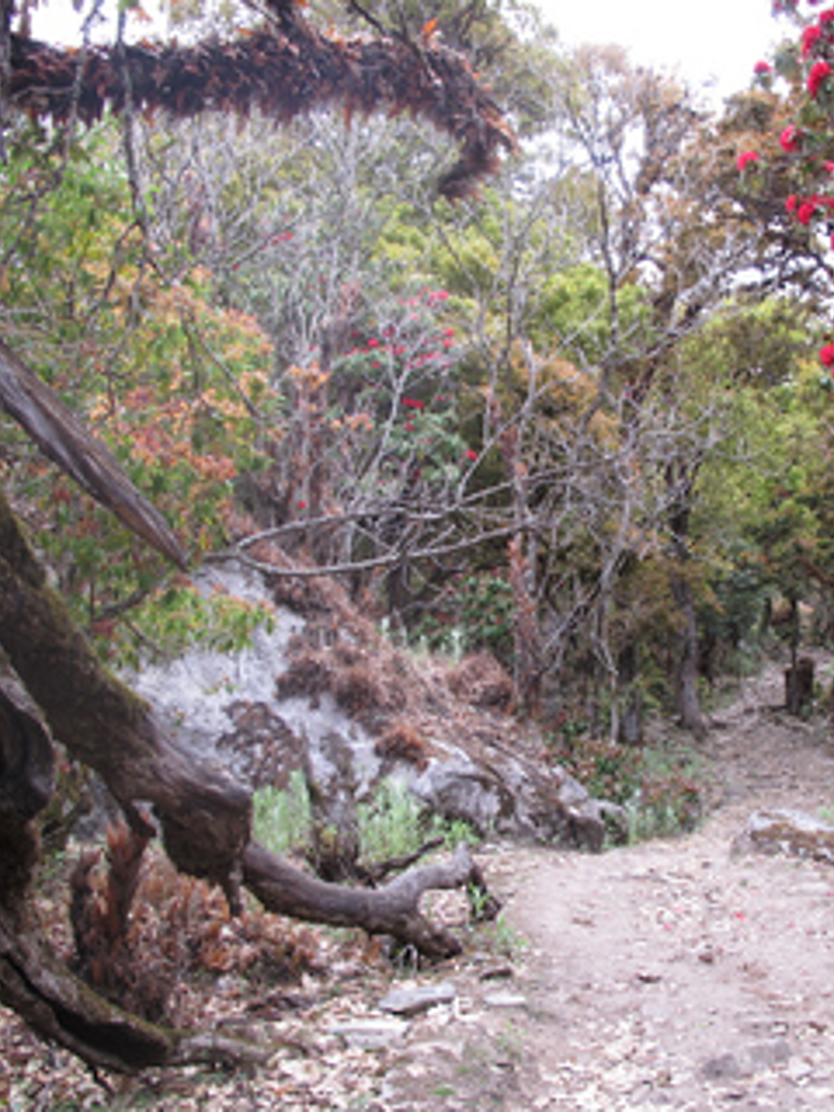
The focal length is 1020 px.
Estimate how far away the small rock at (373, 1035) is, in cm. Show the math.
Opposite edges: (329, 1031), (407, 1031)
Actual size ≈ 33.6 cm
Size in the image = 407 − 329 = 78 px
Distance from the camera = focal length × actual size ÷ size in the image = 1020 × 33.6 ÷ 78 = 439.4 cm
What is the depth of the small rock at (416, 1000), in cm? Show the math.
Opposite edges: (378, 1004), (455, 996)
Actual size ≈ 36.6 cm
Size in the image = √((455 − 378)² + (1004 − 996)²) = 77 px
Distance from the camera = focal length × actual size ÷ size in the image = 1020 × 36.6 ÷ 77 = 484.8 cm
